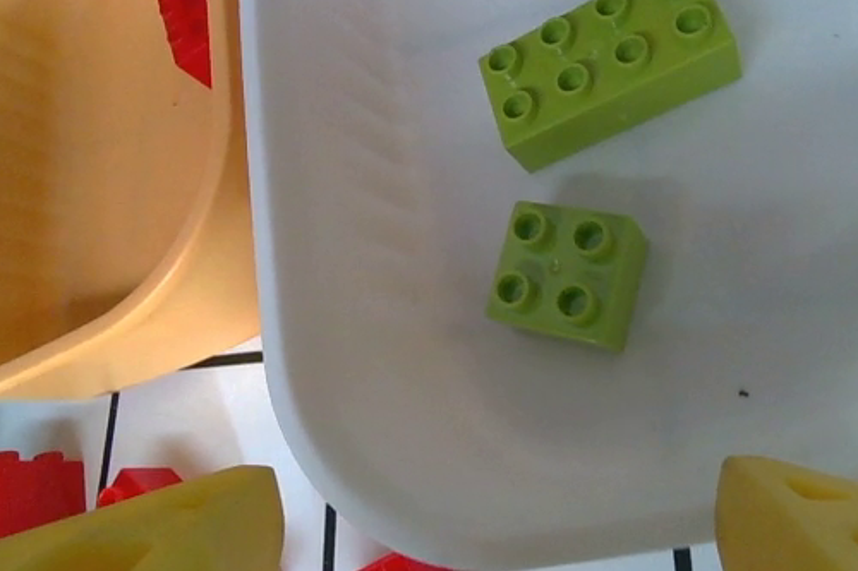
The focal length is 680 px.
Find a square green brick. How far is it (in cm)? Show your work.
Position in the image: (567, 283)
Edge pixels: (502, 255), (637, 288)
Span in the image = sqrt((637 - 502)**2 + (288 - 255)**2) = 139 px
Actual span ~ 3.4 cm
Distance from the camera = focal length * actual span / span in the image = 680 * 3.4 / 139 = 16.6 cm
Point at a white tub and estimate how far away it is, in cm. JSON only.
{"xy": [833, 206], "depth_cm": 16.1}
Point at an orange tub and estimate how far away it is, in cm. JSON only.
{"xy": [93, 271], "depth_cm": 26.7}
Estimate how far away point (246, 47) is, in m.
0.17
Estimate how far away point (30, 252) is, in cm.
27.1
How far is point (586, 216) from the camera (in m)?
0.16
